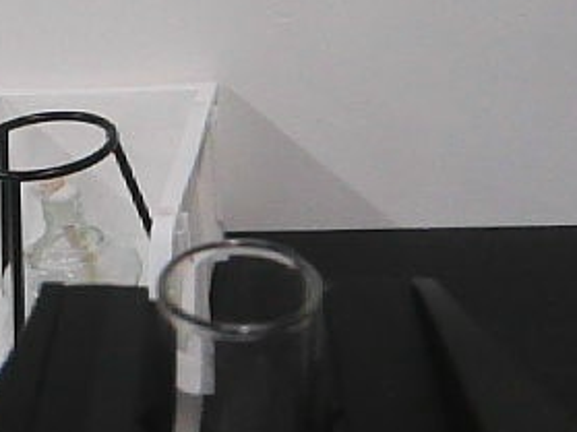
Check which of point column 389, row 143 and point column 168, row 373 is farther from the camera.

point column 389, row 143

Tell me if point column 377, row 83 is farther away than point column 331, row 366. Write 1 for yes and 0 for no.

1

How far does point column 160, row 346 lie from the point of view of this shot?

approximately 109mm

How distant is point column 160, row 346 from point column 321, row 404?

approximately 18mm

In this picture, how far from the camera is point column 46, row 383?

approximately 100mm

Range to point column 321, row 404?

approximately 108mm

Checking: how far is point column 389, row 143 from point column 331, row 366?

approximately 584mm

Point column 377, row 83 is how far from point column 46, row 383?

approximately 578mm

